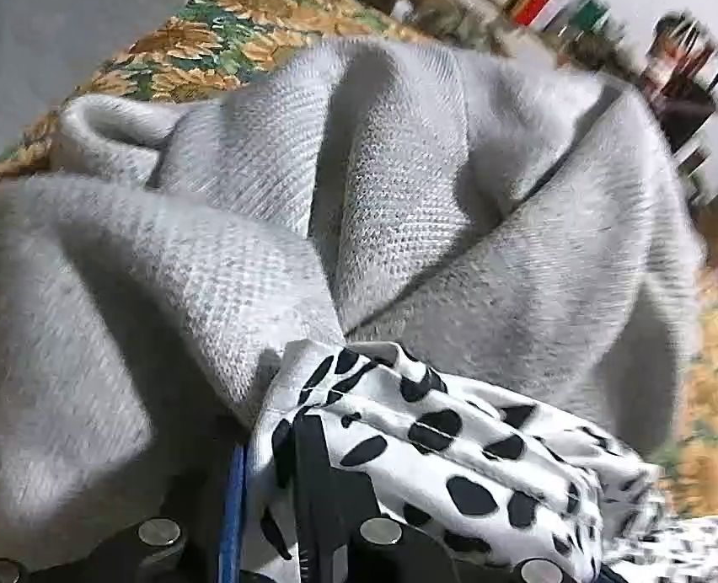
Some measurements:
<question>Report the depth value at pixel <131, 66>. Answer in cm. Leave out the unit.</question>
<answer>28.3</answer>
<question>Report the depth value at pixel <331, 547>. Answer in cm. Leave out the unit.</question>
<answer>7.5</answer>
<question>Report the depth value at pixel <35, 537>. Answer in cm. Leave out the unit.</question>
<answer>10.9</answer>
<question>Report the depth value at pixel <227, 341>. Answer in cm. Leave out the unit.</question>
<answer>11.8</answer>
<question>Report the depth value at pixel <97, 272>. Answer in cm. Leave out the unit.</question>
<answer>12.8</answer>
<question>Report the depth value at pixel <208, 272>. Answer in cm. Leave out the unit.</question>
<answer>12.3</answer>
